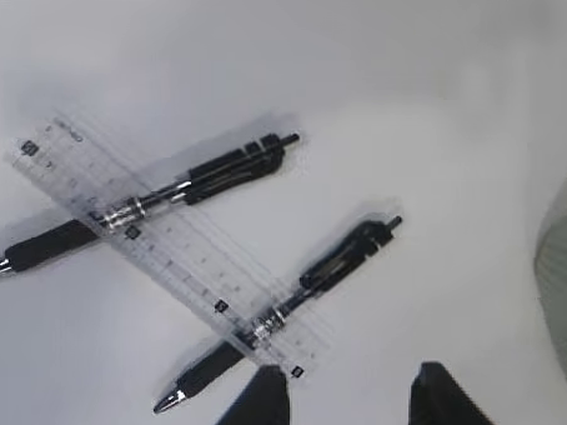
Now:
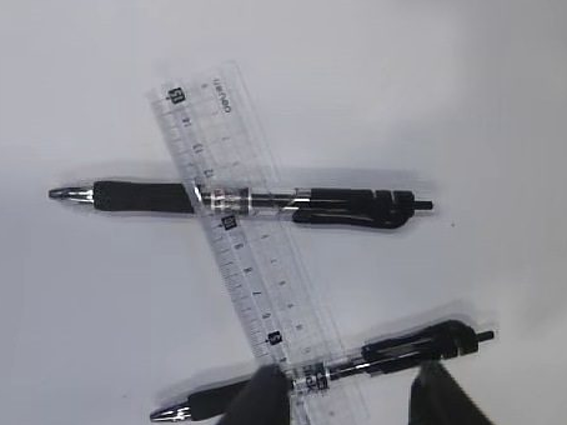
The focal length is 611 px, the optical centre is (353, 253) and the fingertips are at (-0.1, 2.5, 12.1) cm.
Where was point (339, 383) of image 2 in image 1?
[292, 316]
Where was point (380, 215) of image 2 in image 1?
[257, 166]
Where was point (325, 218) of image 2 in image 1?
[212, 190]
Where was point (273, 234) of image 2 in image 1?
[175, 224]
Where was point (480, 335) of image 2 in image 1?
[390, 224]
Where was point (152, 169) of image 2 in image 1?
[44, 218]
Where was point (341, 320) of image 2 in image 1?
[271, 264]
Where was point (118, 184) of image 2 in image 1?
[24, 243]
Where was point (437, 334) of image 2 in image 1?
[355, 240]
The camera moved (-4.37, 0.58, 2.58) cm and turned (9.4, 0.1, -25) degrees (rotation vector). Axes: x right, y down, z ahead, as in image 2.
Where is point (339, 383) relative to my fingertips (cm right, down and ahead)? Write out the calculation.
In image 1: (292, 316)
Lens distortion: small
Corrected for the turn = (292, 316) rotated by (-9.4, -0.1, 25) degrees = (246, 383)
Disparity in x = 246 - 339 = -93 px
Pixels from centre = 246 - 353 = -107 px
Depth = (focal length * move right - pixels from centre * move ahead) / disparity = (611 * (-4.37) - (-107) * 2.58) / (-93) = (-2670.07 - (-276.06)) / (-93) = -2394.01 / (-93) = 25.7 cm
Right of the camera = (x - centre x) * depth / focal length = (339 - 353) * 25.7 / 611 = -0.6 cm
Down from the camera = (y - centre y) * depth / focal length = (383 - 253) * 25.7 / 611 = 5.5 cm
Offset = (right, down, depth) - fingertips = (-0.6, 5.5, 25.7) - (-0.1, 2.5, 12.1) = (-0.5, 3.0, 13.6) cm
Would the fingertips close on that exact spot? no
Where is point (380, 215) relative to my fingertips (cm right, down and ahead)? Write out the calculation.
In image 1: (257, 166)
Lens distortion: small
Corrected for the turn = (257, 166) rotated by (-9.4, -0.1, 25) degrees = (281, 232)
Disparity in x = 281 - 380 = -99 px
Pixels from centre = 281 - 353 = -72 px
Depth = (focal length * move right - pixels from centre * move ahead) / disparity = (611 * (-4.37) - (-72) * 2.58) / (-99) = (-2670.07 - (-185.76)) / (-99) = -2484.31 / (-99) = 25.1 cm
Right of the camera = (x - centre x) * depth / focal length = (380 - 353) * 25.1 / 611 = 1.1 cm
Down from the camera = (y - centre y) * depth / focal length = (215 - 253) * 25.1 / 611 = -1.6 cm
Offset = (right, down, depth) - fingertips = (1.1, -1.6, 25.1) - (-0.1, 2.5, 12.1) = (1.2, -4.1, 13.0) cm
Would the fingertips close on that exact spot? no
